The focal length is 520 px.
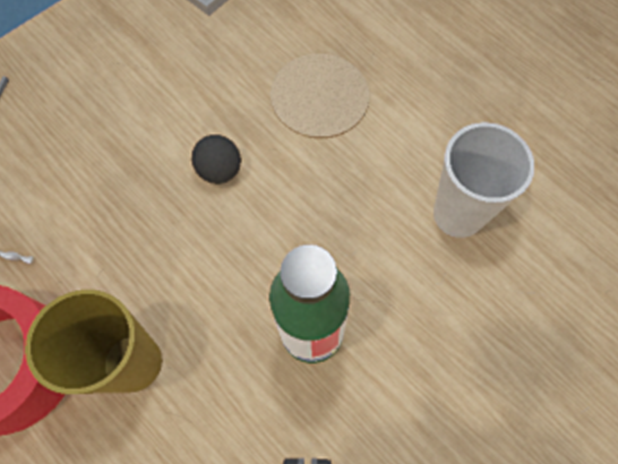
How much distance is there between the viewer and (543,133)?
19.81 inches

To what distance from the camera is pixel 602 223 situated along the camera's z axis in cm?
46.5

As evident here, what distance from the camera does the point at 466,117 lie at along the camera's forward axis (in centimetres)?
51.2

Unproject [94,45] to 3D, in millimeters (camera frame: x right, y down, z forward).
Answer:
(-212, -184, 551)

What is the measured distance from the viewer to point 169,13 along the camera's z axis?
1.855 feet

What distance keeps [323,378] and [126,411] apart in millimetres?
157

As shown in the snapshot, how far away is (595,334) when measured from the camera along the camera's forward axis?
1.397 ft

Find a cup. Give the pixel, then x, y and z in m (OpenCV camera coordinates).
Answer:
(90, 346), at (-0.165, 0.087, 0.401)

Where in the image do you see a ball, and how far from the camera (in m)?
(215, 158), 0.452 m

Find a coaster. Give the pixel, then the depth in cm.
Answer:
[319, 95], 51.9 cm

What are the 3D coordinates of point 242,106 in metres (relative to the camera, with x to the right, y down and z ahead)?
(-0.063, -0.120, 0.520)

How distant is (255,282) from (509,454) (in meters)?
0.250

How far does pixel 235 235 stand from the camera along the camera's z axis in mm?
468

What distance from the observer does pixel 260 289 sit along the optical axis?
1.471 feet

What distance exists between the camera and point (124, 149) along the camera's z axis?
50.4 centimetres

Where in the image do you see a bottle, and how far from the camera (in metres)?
[310,312], 0.301 metres
